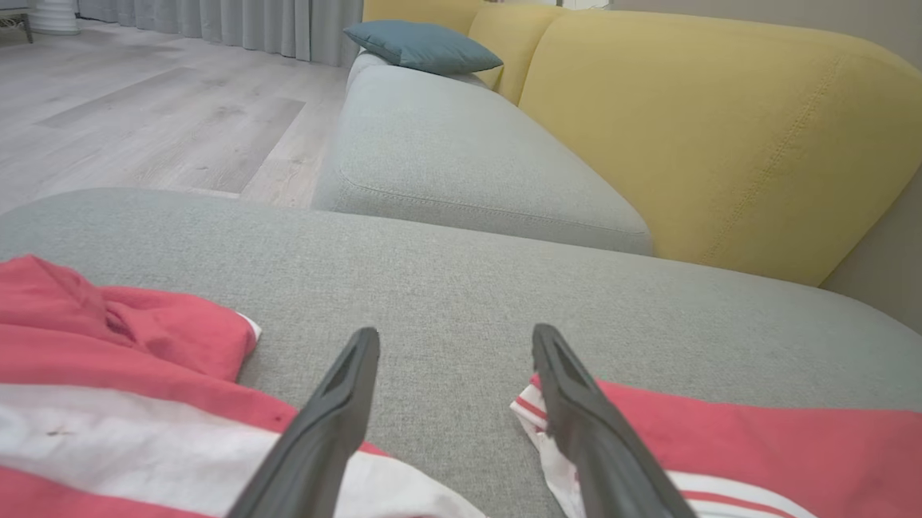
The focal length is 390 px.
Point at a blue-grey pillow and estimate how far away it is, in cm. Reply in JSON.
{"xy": [423, 46], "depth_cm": 141.8}
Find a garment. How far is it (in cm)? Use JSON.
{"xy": [111, 437], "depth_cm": 12.3}
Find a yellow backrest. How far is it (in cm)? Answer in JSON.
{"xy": [749, 124], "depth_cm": 56.1}
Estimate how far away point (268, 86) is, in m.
2.159
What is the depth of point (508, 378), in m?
0.229
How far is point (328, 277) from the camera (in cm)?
27.4
